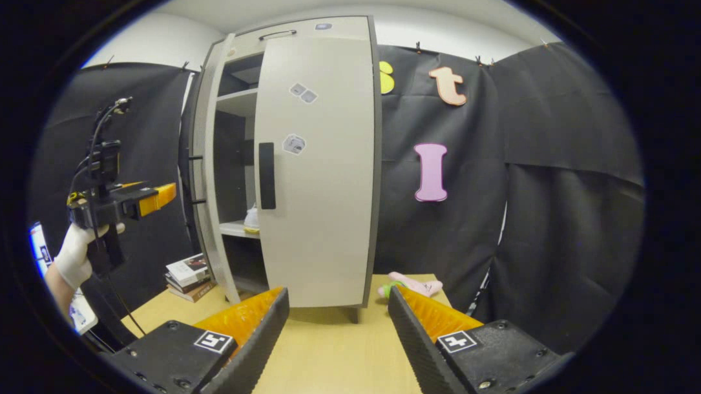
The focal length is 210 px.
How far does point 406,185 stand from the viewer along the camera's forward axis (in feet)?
3.148

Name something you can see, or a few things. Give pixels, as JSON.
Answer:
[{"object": "wooden table", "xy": [326, 373]}, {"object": "plush toy", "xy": [409, 283]}]

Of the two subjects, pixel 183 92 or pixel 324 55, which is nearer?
pixel 324 55

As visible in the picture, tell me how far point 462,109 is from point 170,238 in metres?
1.804

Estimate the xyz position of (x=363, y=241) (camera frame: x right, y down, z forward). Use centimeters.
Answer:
(3.1, 11.6, 47.2)

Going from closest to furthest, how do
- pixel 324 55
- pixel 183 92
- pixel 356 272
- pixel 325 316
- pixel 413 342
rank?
pixel 413 342 → pixel 324 55 → pixel 356 272 → pixel 325 316 → pixel 183 92

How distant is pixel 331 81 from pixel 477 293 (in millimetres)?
1390

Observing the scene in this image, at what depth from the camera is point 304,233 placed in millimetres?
444

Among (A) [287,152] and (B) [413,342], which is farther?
(A) [287,152]

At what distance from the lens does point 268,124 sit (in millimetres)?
377

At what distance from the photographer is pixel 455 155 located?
0.897 metres

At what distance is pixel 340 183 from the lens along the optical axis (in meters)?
0.433

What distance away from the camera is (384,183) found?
972mm

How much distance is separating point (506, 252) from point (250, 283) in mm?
1184

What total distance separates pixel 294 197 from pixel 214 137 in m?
0.400

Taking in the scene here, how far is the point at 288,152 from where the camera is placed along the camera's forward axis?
39.8 cm

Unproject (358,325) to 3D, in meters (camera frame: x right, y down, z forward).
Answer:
(0.032, 0.442, 0.522)

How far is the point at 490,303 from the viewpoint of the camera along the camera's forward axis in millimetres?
848
